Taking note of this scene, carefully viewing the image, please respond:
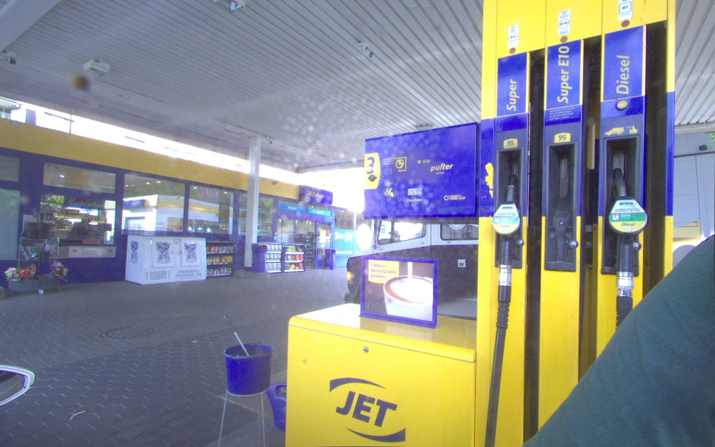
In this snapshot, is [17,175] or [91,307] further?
[17,175]

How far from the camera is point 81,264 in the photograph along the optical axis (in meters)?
9.04

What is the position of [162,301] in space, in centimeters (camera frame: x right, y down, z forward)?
(-411, 145, 769)

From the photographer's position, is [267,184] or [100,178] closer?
[100,178]

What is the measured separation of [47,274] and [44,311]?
178 cm

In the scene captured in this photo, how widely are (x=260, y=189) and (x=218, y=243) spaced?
2231 mm

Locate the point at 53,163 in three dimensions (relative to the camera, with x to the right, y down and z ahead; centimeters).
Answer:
(-749, -157, 898)

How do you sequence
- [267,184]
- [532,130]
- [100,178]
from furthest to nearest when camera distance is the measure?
1. [267,184]
2. [100,178]
3. [532,130]

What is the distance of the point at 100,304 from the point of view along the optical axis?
23.0 feet

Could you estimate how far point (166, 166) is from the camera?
10627 mm

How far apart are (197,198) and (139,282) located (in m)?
7.31

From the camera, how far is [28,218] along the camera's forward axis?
7.51 metres

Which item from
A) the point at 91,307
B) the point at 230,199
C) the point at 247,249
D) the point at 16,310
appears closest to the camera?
the point at 16,310

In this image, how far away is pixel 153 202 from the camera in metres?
15.4

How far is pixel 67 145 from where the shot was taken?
865 centimetres

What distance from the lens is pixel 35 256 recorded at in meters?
7.49

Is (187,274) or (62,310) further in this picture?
(187,274)

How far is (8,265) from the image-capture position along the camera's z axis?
791cm

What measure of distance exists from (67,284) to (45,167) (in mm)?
2646

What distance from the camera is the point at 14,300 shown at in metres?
6.76

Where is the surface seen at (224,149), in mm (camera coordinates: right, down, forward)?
(-5182, -3029, 14209)

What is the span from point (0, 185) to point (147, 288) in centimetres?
356

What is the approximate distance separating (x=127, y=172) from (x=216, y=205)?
8145 mm
